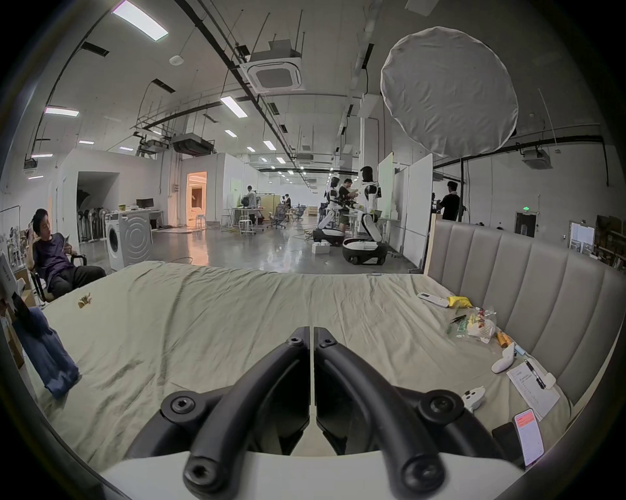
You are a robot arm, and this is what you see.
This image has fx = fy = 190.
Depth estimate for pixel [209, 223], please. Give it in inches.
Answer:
245.4
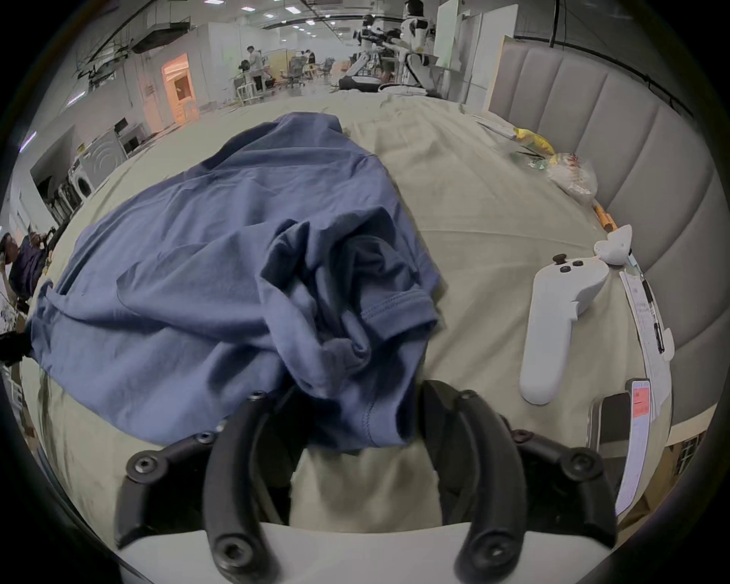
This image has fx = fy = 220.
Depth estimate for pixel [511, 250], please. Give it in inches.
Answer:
6.2
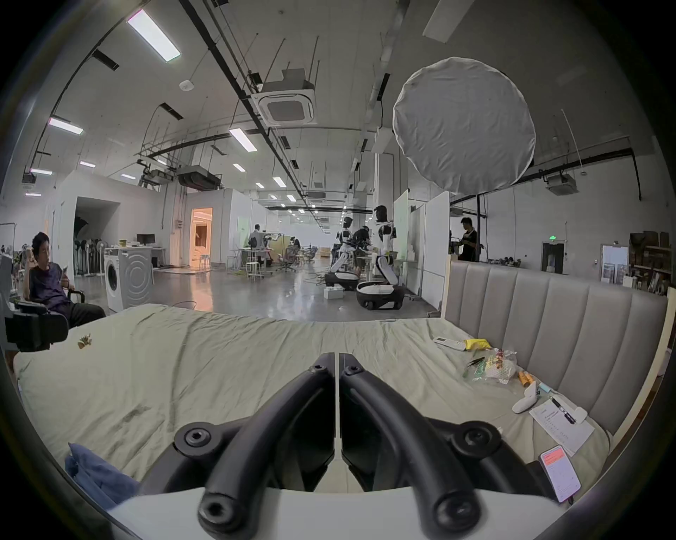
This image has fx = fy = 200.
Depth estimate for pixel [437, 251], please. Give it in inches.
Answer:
108.9
